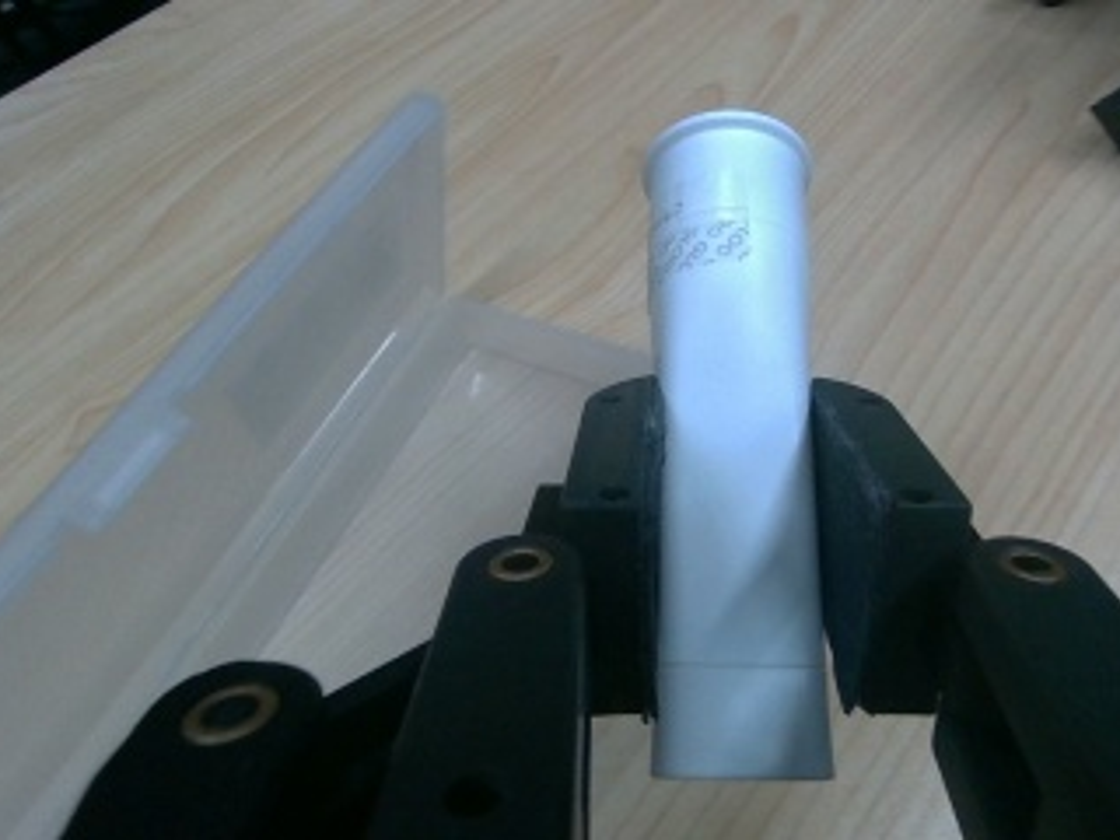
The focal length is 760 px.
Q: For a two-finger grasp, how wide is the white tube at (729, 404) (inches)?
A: 0.7 inches.
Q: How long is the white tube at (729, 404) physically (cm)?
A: 8.7 centimetres.
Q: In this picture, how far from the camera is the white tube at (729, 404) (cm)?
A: 9.5 centimetres.
